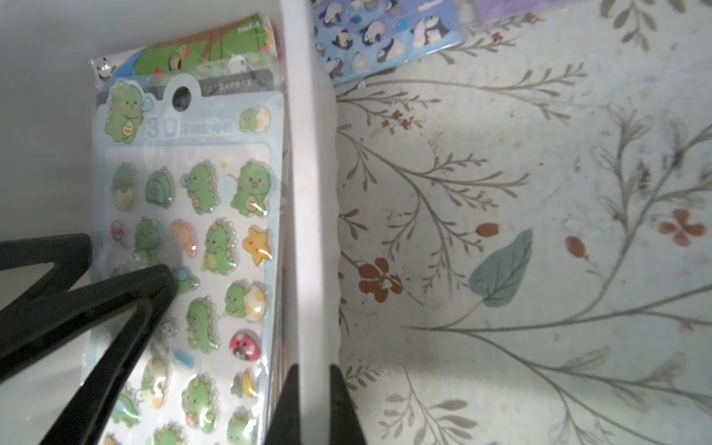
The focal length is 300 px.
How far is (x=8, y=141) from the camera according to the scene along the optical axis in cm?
10.2

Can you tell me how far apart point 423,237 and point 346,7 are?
0.110 m

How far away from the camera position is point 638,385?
12.7 cm

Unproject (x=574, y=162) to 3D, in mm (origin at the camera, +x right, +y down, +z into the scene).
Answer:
(85, -23, 131)

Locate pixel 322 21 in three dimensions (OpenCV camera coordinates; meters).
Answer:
(-0.017, -0.094, 0.147)

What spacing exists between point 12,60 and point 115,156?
0.046m

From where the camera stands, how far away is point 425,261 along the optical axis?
5.45 inches

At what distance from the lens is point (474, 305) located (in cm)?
13.5

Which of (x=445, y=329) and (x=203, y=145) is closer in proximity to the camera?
(x=203, y=145)

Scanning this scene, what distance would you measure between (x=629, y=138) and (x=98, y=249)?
217 mm

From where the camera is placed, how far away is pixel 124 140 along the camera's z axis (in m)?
0.112

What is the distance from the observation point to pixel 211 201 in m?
0.105

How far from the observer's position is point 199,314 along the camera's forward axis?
0.106 m

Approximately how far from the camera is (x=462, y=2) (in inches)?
5.41

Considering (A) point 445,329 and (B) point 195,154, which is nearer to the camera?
(B) point 195,154

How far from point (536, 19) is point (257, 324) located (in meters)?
0.158

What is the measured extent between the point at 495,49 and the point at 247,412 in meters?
0.165

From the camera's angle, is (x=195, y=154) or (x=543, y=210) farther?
(x=543, y=210)

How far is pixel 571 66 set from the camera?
0.132m

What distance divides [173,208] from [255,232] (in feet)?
0.116

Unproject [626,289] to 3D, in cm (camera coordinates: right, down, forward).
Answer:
(9.9, 2.3, 12.8)
